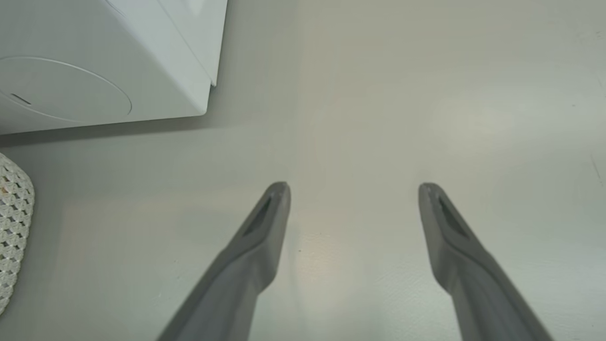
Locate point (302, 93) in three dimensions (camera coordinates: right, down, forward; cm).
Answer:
(-0.1, -9.1, 39.7)

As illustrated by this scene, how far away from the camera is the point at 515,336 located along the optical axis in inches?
2.33

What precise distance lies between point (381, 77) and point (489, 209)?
0.193 metres

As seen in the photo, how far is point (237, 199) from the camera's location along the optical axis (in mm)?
355

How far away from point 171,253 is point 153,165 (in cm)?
10.5

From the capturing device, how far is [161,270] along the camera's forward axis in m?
0.337

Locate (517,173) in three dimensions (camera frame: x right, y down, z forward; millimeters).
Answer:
(220, 3, 319)

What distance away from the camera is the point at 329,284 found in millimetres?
306

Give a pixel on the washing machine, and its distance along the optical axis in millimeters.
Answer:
(57, 89), 316 millimeters

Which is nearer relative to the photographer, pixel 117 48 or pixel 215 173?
pixel 117 48

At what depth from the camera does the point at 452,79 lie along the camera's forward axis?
376 millimetres

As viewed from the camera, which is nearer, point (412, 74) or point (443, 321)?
point (443, 321)

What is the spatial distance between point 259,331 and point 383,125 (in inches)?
9.61

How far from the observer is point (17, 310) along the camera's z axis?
341mm

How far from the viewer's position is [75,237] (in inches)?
14.35

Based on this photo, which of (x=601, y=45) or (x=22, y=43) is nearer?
(x=22, y=43)

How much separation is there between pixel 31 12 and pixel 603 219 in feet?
1.645

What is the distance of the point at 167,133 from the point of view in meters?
0.401
